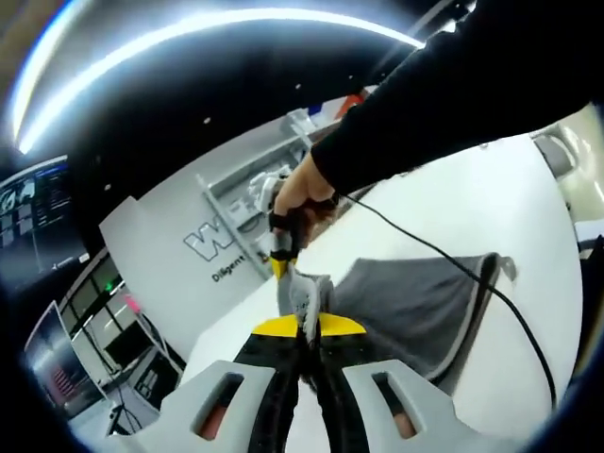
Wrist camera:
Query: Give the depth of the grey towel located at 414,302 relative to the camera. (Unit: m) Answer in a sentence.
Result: The distance from the camera to the grey towel located at 414,302 is 0.21 meters.
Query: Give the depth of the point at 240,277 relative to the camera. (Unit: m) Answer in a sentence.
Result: The distance from the camera to the point at 240,277 is 2.58 meters.
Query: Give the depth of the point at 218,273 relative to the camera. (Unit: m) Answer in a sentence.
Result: The distance from the camera to the point at 218,273 is 2.49 meters.
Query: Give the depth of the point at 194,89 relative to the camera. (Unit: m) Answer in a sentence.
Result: The distance from the camera to the point at 194,89 is 1.65 meters.
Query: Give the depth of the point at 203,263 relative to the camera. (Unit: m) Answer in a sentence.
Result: The distance from the camera to the point at 203,263 is 2.43 meters.
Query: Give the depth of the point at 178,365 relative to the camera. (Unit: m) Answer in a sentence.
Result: The distance from the camera to the point at 178,365 is 1.67 meters.
